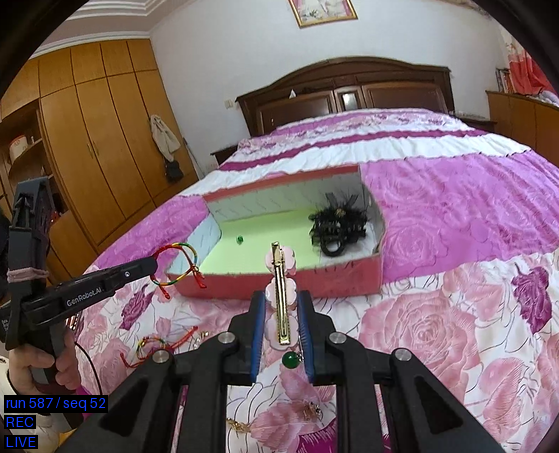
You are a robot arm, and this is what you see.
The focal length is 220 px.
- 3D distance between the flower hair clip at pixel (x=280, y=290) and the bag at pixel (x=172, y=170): 239 centimeters.
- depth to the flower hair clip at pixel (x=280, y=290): 11 centimeters.
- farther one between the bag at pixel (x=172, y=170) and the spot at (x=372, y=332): The bag at pixel (x=172, y=170).
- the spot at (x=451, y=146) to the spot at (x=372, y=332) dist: 71 centimeters.
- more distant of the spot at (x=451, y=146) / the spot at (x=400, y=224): The spot at (x=451, y=146).
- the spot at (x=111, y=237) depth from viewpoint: 149 centimeters.
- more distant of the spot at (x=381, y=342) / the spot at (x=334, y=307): The spot at (x=334, y=307).
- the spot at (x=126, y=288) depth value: 34 centimeters.
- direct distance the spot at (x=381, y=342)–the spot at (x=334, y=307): 6 centimeters.
